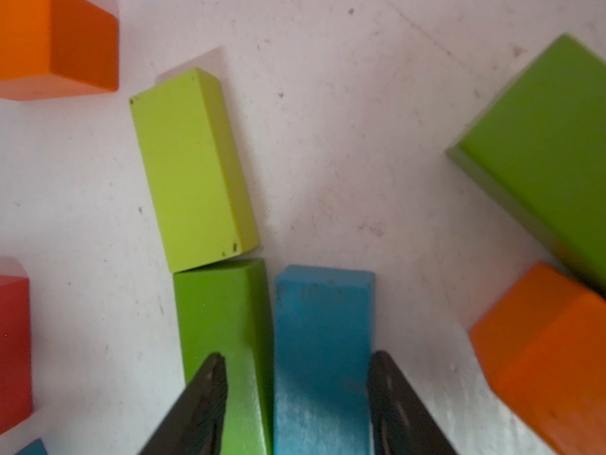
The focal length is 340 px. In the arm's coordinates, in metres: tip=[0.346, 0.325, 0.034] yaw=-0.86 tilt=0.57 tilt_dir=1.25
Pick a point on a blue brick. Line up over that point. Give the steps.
Blue brick: at (322, 348)
Spot straight below the gripper: (312, 355)
Gap right in the picture: about 0.003 m
Gap up in the picture: about 0.002 m
Picture right, in the arm's axes = (cos(yaw), sin(yaw)) = (cos(-0.86), sin(-0.86)) = (0.652, -0.758)
Picture up, in the arm's axes = (-sin(yaw), cos(yaw)) = (0.758, 0.652)
Move = gap right * picture right + gap up * picture up = 0.003 * (0.652, -0.758) + 0.002 * (0.758, 0.652) = (0.003, -0.001) m
Target = tip + move = (0.346, 0.325) + (0.003, -0.001) = (0.349, 0.324) m
Length of the move = sqrt(0.003^2 + (-0.001)^2) = 0.003 m
Lined up to begin with (within 0.02 m)? 0.003 < 0.02, so yes
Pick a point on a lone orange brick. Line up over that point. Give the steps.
Lone orange brick: at (24, 37)
Spot straight below the gripper: (312, 355)
Gap right in the picture: about -0.096 m
Gap up in the picture: about 0.095 m
Picture right, in the arm's axes = (cos(yaw), sin(yaw)) = (cos(-0.86), sin(-0.86)) = (0.652, -0.758)
Picture up, in the arm's axes = (-sin(yaw), cos(yaw)) = (0.758, 0.652)
Move = gap right * picture right + gap up * picture up = -0.096 * (0.652, -0.758) + 0.095 * (0.758, 0.652) = (0.009, 0.135) m
Target = tip + move = (0.346, 0.325) + (0.009, 0.135) = (0.355, 0.460) m
Length of the move = sqrt(0.009^2 + 0.135^2) = 0.135 m
Lined up to begin with (within 0.02 m)? 0.135 >= 0.02, so no
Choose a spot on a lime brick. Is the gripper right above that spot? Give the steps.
Lime brick: at (193, 169)
Spot straight below the gripper: (312, 355)
Gap right in the picture: about -0.040 m
Gap up in the picture: about 0.053 m
Picture right, in the arm's axes = (cos(yaw), sin(yaw)) = (cos(-0.86), sin(-0.86)) = (0.652, -0.758)
Picture up, in the arm's axes = (-sin(yaw), cos(yaw)) = (0.758, 0.652)
Move = gap right * picture right + gap up * picture up = -0.040 * (0.652, -0.758) + 0.053 * (0.758, 0.652) = (0.014, 0.065) m
Target = tip + move = (0.346, 0.325) + (0.014, 0.065) = (0.360, 0.390) m
Length of the move = sqrt(0.014^2 + 0.065^2) = 0.066 m
Lined up (within 0.02 m)? 0.066 >= 0.02, so no
